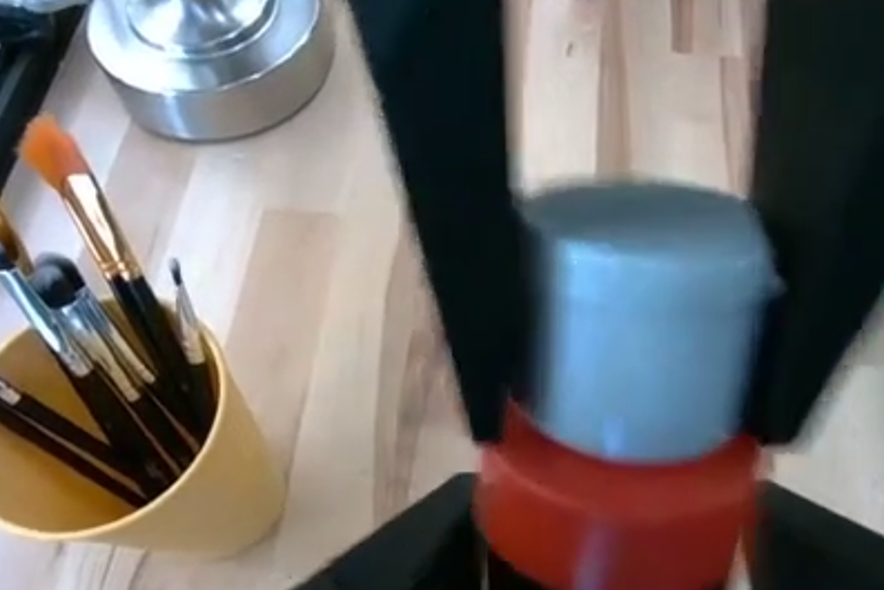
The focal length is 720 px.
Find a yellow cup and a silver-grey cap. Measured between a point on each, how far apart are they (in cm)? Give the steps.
Yellow cup: pixel (217, 510), depth ≈ 24.8 cm
Silver-grey cap: pixel (657, 283), depth ≈ 6.2 cm
Gap across the image ≈ 13.4 cm
Depth gap = 24.8 − 6.2 = 18.6 cm
Distance = √(gap across the image² + depth gap²) = √(13.4² + 18.6²) = 22.9 cm
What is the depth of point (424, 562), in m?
0.076
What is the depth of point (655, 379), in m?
0.066
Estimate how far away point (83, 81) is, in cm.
41.0
